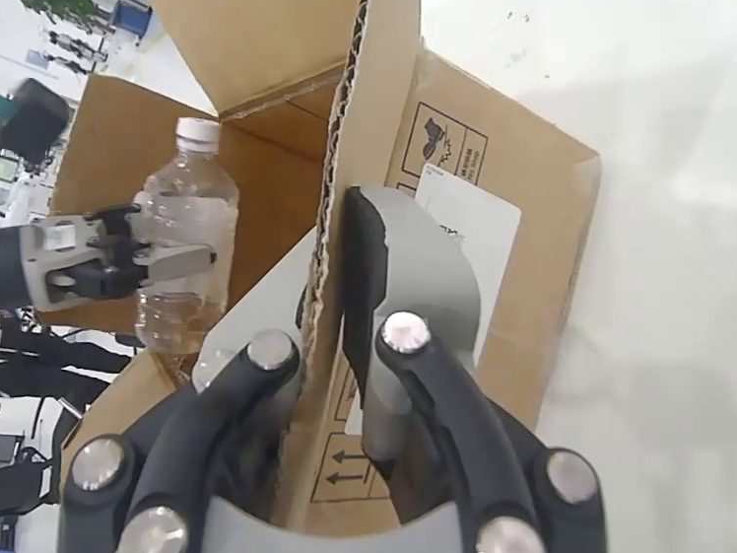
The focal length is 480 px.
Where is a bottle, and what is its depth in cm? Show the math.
Pixel: (187, 198)
Edges: (186, 354), (188, 118)
Apparent size = √((188 - 186)² + (354 - 118)²) = 236 px
True size ≈ 17.9 cm
Depth = focal length · true size / apparent size = 480 · 17.9 / 236 = 36.4 cm
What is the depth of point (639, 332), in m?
0.258
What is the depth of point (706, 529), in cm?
20.8
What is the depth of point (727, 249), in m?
0.234
